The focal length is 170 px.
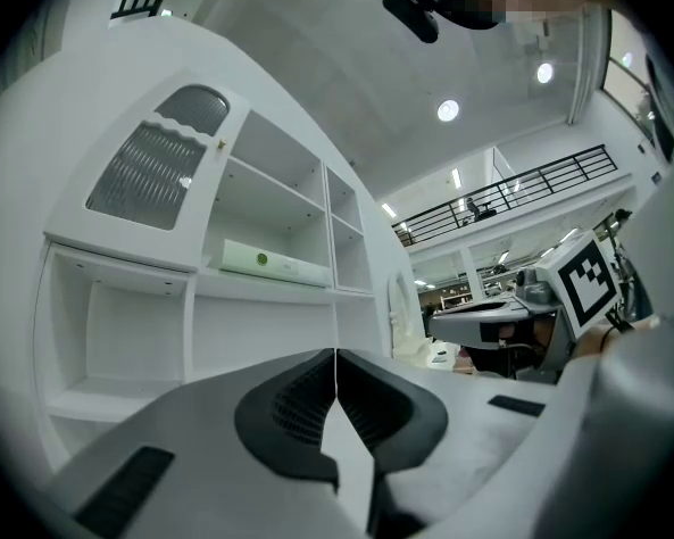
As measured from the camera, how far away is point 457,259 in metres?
4.831

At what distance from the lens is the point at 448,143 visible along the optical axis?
12.542 ft

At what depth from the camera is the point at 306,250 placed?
2.214 feet

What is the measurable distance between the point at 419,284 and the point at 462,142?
4.910m

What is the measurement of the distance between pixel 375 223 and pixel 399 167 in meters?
4.299

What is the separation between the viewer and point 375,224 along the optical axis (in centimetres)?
181.5

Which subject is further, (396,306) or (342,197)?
(396,306)

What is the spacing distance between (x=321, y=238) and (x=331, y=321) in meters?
0.445

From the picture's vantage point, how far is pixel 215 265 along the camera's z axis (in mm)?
304

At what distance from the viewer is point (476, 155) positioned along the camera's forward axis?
378.6cm

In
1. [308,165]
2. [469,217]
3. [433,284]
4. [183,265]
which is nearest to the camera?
[183,265]

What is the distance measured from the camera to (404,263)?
7.379ft

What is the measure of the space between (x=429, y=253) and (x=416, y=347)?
3.544m

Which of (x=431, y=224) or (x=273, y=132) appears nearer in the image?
(x=273, y=132)

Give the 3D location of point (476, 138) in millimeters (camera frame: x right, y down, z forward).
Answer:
(4052, -3780, 3376)

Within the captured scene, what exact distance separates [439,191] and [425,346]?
5370 millimetres

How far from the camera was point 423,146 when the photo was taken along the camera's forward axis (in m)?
4.152

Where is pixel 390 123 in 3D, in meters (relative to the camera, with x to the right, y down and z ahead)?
(1.520, -4.141, 3.856)

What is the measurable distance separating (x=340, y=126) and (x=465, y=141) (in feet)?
12.043

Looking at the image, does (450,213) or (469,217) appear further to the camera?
(450,213)

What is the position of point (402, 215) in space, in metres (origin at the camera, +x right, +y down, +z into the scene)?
(2.367, -1.935, 5.774)

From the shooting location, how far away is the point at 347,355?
9.9cm

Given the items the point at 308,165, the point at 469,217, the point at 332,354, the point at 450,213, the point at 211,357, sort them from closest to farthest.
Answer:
the point at 332,354 < the point at 211,357 < the point at 308,165 < the point at 469,217 < the point at 450,213
